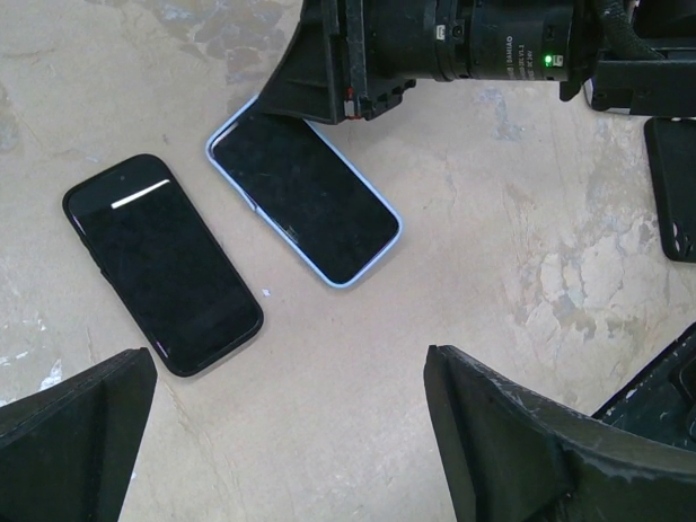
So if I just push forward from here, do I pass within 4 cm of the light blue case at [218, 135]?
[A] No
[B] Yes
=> A
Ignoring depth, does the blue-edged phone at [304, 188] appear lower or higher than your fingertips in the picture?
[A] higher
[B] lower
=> A
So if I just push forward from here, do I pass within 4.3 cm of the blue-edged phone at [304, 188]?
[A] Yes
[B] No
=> B
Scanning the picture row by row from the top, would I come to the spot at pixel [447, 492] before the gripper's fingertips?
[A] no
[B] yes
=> A
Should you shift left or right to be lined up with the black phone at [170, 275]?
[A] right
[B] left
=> B
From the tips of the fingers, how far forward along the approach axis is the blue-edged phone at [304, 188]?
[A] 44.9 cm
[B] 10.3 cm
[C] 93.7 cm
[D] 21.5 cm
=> D
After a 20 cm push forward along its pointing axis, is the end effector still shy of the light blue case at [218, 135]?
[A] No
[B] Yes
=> B
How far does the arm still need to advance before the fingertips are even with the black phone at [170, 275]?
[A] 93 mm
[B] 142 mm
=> B
